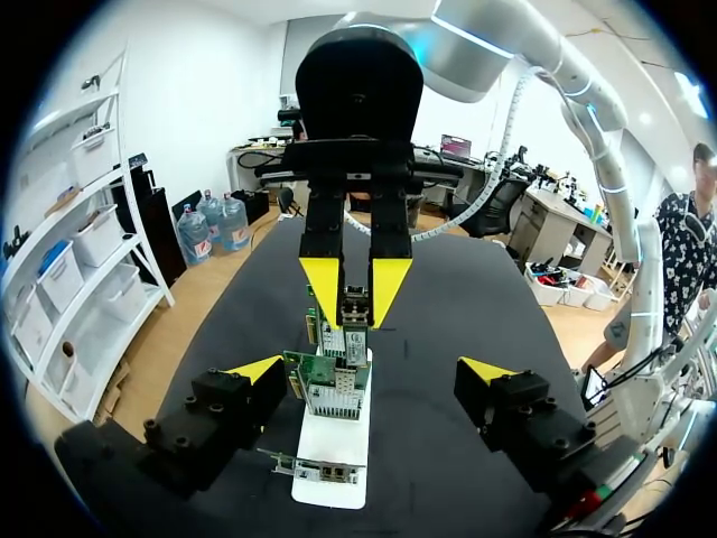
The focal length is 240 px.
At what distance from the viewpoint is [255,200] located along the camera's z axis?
2202 mm

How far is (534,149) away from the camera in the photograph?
6.962ft

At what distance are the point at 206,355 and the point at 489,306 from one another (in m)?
0.523

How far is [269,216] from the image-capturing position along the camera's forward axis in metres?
2.380

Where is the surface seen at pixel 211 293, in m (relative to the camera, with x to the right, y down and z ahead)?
(-1.110, 0.133, 1.381)

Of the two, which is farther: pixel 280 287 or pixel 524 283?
pixel 524 283

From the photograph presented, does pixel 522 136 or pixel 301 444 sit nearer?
pixel 301 444

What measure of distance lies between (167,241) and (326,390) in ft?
6.073

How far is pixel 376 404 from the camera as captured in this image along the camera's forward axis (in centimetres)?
27.4

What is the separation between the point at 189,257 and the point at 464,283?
201.6cm

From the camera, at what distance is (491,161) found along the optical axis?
210.4 cm

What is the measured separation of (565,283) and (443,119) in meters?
2.241

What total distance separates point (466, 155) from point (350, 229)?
2332 millimetres

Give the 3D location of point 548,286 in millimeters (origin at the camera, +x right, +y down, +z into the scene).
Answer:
(1394, 96, 1453)

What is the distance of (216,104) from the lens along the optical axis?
157.8 cm

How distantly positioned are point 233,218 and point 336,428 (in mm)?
1870

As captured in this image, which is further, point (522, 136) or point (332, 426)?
point (522, 136)

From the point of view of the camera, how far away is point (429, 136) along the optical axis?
2450mm

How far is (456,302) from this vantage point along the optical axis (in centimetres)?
44.1

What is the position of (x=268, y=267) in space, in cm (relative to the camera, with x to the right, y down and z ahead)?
(-21.7, -1.4, 47.3)

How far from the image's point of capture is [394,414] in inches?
10.34

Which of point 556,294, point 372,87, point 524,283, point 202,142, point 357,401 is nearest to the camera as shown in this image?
point 372,87

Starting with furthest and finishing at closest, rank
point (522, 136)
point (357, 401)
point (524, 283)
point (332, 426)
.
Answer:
point (522, 136) > point (524, 283) > point (332, 426) > point (357, 401)
